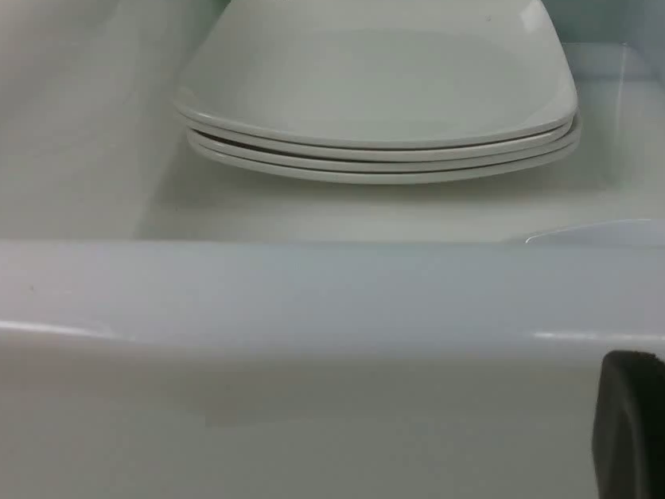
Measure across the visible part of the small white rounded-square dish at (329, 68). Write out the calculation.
Real size ~ 23.5 cm
Edge pixels: (190, 62), (569, 70)
Size in pixels = sqrt((569 - 190)**2 + (70 - 62)**2) = 379 px
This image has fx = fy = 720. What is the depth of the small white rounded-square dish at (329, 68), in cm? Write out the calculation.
Depth = focal length * real size / size in pixels = 720 * 23.5 / 379 = 44.6 cm
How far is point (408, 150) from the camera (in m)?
0.370
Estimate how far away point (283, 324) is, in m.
0.125
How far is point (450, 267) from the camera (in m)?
0.131
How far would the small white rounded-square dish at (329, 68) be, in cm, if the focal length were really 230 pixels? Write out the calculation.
Depth = focal length * real size / size in pixels = 230 * 23.5 / 379 = 14.3 cm
